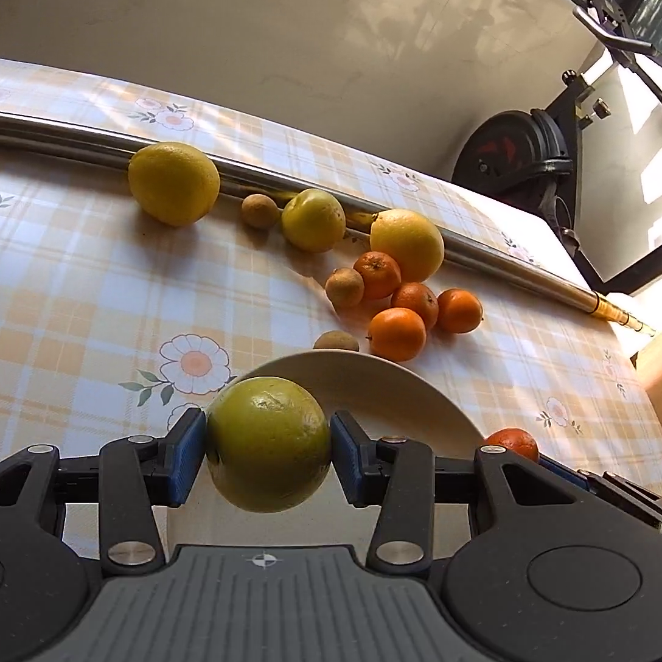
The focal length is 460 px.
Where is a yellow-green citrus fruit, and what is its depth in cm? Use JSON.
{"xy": [268, 442], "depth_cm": 12.1}
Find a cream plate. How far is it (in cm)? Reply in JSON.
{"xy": [396, 387], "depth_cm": 25.7}
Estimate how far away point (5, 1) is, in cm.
102.0
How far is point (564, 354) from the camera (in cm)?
39.7
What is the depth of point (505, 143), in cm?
118.6
